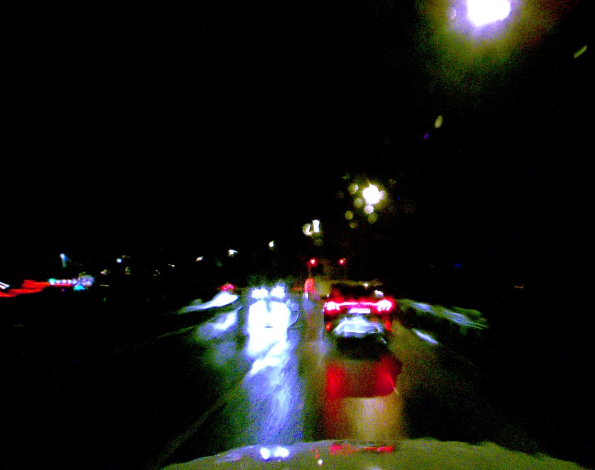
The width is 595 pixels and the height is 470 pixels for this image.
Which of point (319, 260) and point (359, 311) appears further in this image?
point (319, 260)

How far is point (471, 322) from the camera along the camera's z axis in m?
8.89

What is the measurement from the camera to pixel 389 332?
9.35 meters

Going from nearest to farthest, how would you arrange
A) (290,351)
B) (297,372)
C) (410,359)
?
(297,372) → (410,359) → (290,351)

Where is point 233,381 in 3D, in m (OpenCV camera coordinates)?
(-0.99, 2.24, 6.72)

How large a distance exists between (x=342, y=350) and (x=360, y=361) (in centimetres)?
149

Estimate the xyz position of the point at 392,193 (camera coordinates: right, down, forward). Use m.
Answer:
(7.79, -3.39, 35.37)

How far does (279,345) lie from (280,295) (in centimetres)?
2524

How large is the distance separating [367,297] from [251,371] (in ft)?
11.0

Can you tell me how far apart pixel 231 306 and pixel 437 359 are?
19.6m

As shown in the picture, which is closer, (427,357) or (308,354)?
(427,357)

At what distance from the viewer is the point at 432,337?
10.5 m

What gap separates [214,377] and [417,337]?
5.68m

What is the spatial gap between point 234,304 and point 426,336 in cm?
1991

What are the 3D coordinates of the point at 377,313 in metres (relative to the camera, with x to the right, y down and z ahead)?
(1.77, 1.75, 9.49)

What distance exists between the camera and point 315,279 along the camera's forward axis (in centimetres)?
2712

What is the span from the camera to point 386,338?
30.8ft

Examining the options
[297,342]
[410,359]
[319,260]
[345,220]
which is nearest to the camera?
[410,359]

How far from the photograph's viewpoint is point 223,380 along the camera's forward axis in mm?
6763

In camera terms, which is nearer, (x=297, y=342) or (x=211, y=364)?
(x=211, y=364)

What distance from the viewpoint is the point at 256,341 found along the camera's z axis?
1097 centimetres

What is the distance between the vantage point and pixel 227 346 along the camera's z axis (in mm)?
10372

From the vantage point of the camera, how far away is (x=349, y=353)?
8625 mm
